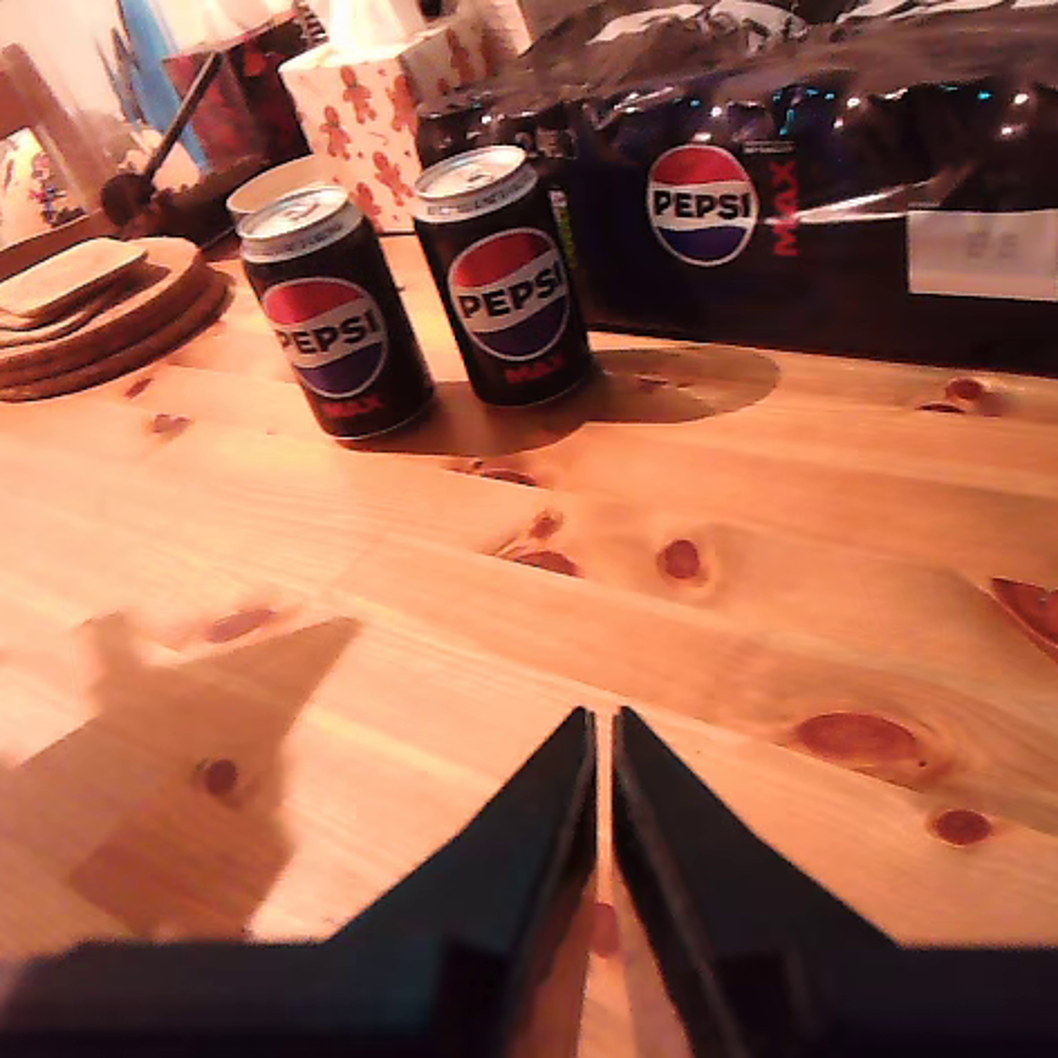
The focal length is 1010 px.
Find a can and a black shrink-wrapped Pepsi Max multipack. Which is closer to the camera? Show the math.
Can: pixel (314, 263), depth ≈ 46.3 cm
Black shrink-wrapped Pepsi Max multipack: pixel (962, 173), depth ≈ 39.9 cm
Depths: 39.9 < 46.3
Answer: black shrink-wrapped Pepsi Max multipack
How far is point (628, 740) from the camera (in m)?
0.119
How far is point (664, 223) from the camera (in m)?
0.493
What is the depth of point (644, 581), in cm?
38.9
